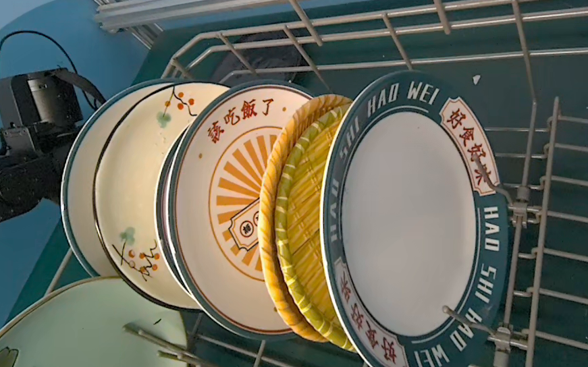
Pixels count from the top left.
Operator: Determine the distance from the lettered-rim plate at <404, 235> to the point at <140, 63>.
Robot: 30.1 inches
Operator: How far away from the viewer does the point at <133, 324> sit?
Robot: 17.2 inches
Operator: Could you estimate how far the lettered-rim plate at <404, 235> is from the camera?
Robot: 12.6 inches
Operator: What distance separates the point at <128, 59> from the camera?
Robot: 36.1 inches
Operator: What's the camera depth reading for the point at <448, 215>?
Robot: 13.6 inches
